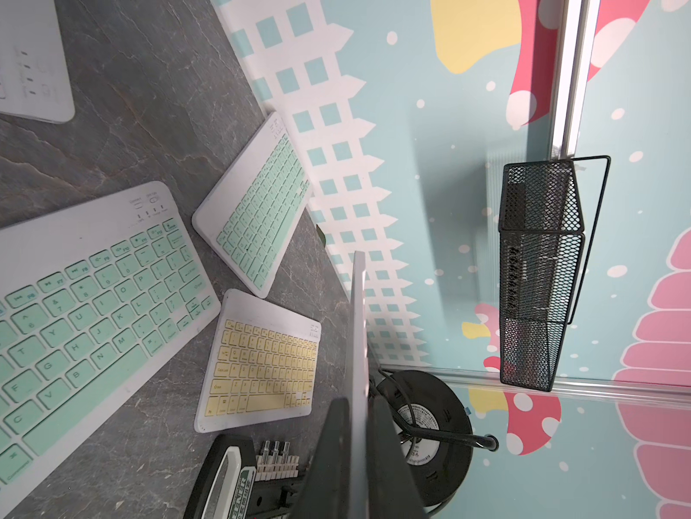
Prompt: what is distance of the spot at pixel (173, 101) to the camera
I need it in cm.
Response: 30.9 cm

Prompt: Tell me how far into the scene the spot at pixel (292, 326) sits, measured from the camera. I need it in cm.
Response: 48.3 cm

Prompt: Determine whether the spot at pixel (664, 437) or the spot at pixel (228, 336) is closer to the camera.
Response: the spot at pixel (228, 336)

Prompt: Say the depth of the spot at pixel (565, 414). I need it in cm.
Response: 75.2 cm

